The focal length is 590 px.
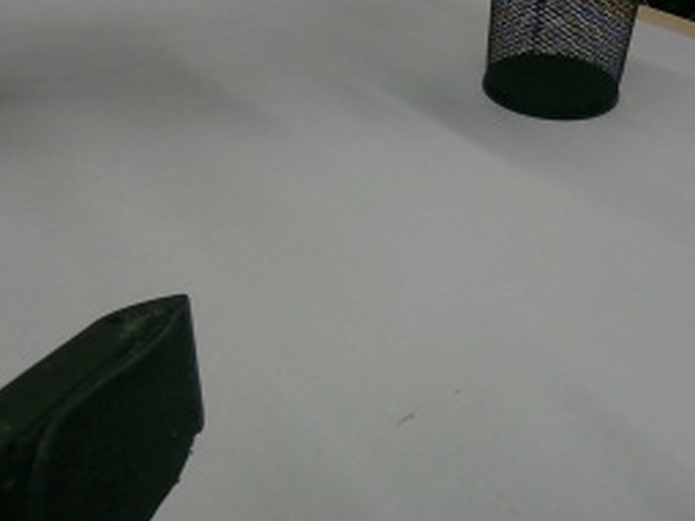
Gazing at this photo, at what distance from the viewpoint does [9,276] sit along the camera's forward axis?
0.249 metres

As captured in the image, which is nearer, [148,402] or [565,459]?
[148,402]

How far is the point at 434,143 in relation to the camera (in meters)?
0.311

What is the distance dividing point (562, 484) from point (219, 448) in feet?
0.330

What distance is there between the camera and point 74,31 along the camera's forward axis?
0.456 m

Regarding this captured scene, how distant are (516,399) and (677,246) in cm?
11.2

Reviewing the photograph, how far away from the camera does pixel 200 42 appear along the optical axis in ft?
1.426

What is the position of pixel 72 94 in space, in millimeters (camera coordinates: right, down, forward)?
(-159, -97, 377)

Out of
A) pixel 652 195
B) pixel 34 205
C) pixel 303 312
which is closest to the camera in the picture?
pixel 303 312

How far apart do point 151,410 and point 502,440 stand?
4.92 inches

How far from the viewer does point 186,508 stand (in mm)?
166

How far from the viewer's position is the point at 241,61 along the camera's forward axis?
40.5cm

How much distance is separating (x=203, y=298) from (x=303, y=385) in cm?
6.0

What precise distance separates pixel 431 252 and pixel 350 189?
5.9 centimetres

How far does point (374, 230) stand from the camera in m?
0.256

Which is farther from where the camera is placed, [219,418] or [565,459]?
[219,418]

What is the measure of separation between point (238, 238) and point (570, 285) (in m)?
0.138

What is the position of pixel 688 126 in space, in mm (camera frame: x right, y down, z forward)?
(192, -76, 312)

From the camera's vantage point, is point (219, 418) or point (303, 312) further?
point (303, 312)

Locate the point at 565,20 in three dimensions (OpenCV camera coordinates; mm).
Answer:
(111, -122, 292)

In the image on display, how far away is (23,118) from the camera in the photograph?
1.163 feet

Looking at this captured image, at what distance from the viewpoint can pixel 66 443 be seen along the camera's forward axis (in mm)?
61

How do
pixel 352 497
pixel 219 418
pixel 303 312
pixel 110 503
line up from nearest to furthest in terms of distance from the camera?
pixel 110 503, pixel 352 497, pixel 219 418, pixel 303 312
